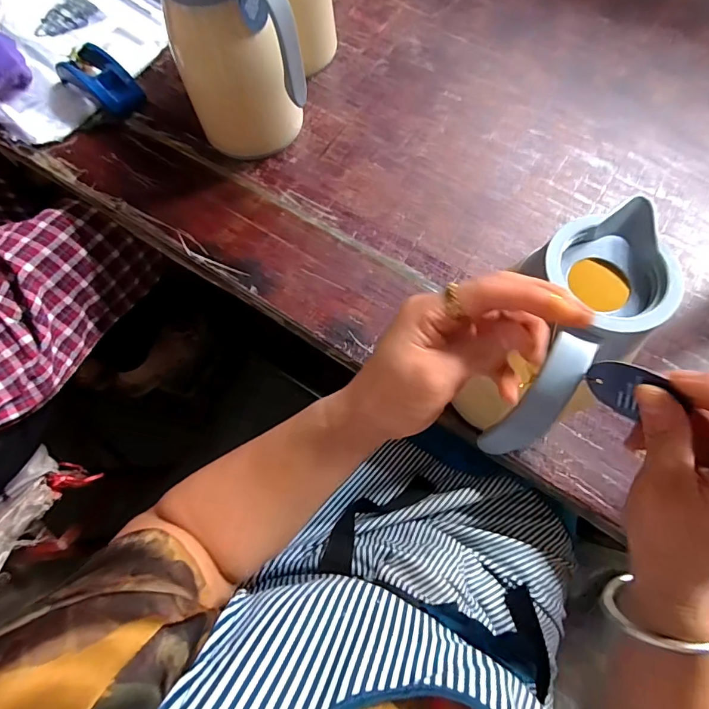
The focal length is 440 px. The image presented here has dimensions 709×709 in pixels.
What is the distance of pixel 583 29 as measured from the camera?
0.647m

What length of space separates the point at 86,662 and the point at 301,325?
1.275 feet

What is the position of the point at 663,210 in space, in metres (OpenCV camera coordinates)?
(0.398, -0.184, 0.552)

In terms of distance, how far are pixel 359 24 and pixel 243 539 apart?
760 millimetres

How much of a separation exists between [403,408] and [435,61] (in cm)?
62.8

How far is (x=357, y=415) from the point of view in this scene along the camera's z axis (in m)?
0.278

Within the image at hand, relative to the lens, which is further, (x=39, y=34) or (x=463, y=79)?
(x=39, y=34)

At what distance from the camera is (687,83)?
61.0cm

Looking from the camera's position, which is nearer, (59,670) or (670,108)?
(59,670)

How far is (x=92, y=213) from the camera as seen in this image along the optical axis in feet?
2.207

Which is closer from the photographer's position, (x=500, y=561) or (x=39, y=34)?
(x=500, y=561)

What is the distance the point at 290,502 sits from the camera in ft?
1.042

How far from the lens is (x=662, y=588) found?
0.247 m

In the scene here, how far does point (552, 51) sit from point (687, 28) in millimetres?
201

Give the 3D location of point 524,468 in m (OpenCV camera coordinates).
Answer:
(0.182, 0.121, 0.467)

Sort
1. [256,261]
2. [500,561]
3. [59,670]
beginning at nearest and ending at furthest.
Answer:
[59,670] < [500,561] < [256,261]

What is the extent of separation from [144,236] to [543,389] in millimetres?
571

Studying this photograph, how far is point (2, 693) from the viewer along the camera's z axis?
0.527ft

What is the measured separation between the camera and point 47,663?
0.173 m

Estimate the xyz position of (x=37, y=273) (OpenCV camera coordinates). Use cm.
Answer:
(-43.5, -11.2, 61.0)

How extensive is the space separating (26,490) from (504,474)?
2.422 ft

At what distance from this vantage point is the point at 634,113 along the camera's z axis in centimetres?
60.1

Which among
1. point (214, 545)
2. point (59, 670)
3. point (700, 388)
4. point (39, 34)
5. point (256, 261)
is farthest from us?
point (39, 34)
